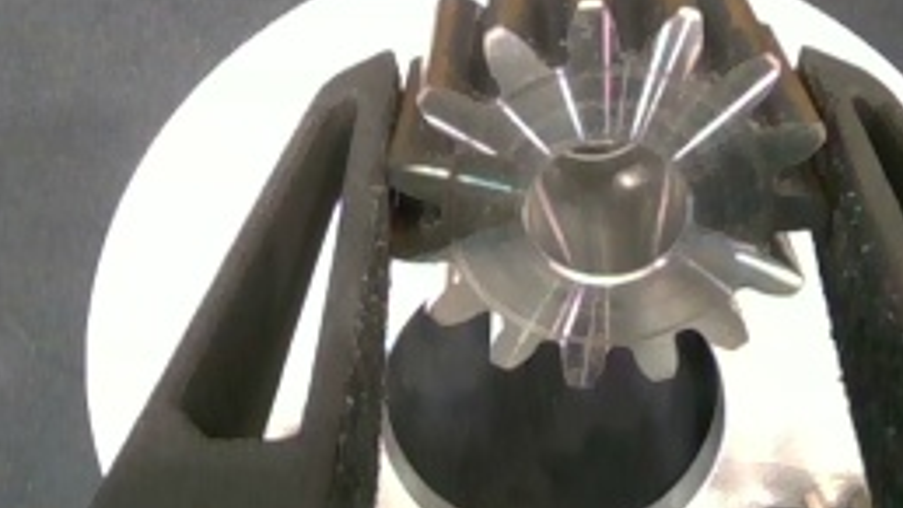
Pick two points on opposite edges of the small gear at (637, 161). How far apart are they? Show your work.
Real size ≈ 3.3 cm
Opposite edges: (426, 131), (776, 182)
Size in the image = sqrt((776 - 426)^2 + (182 - 131)^2) = 354 px
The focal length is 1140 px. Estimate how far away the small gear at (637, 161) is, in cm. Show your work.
Depth = focal length * real size / size in the image = 1140 * 3.3 / 354 = 10.6 cm
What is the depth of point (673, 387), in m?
0.171
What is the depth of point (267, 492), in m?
0.073
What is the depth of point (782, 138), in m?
0.104
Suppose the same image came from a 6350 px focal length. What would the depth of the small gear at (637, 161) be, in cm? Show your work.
Depth = focal length * real size / size in the image = 6350 * 3.3 / 354 = 59.2 cm
